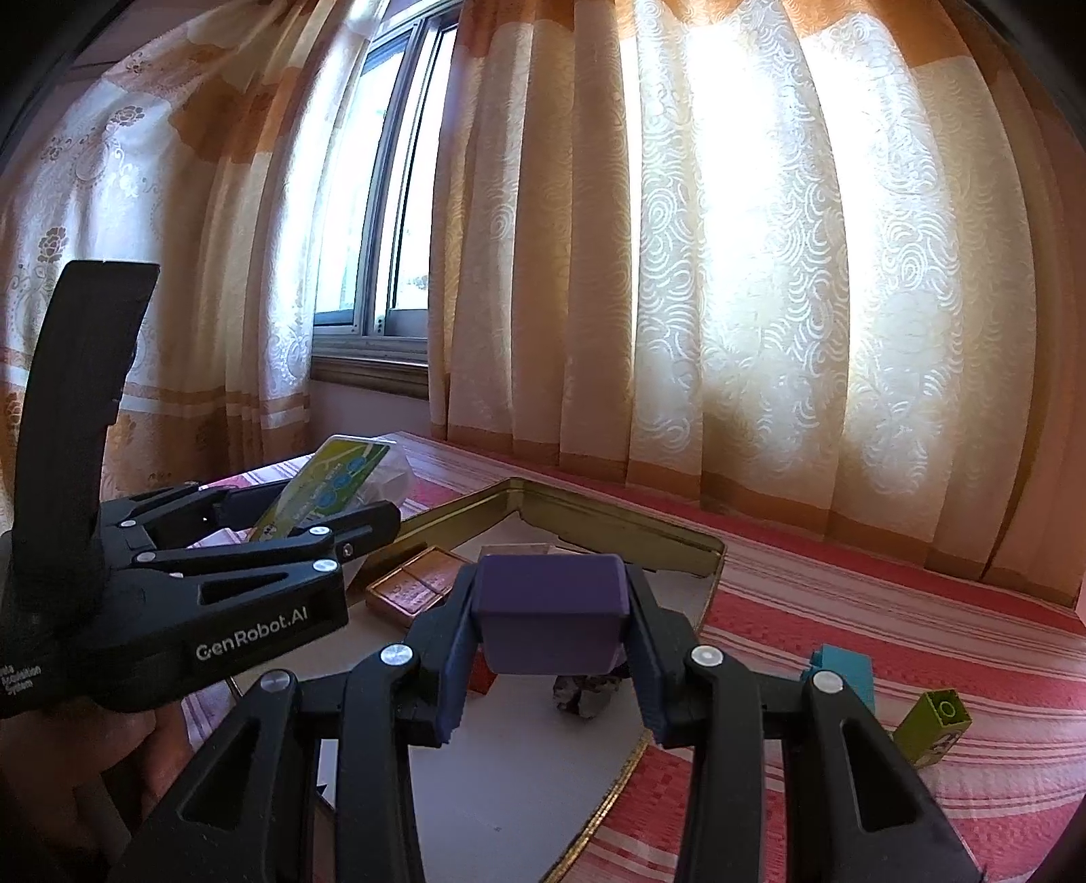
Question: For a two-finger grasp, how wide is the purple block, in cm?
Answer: ~4 cm.

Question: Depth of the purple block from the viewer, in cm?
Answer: ~9 cm.

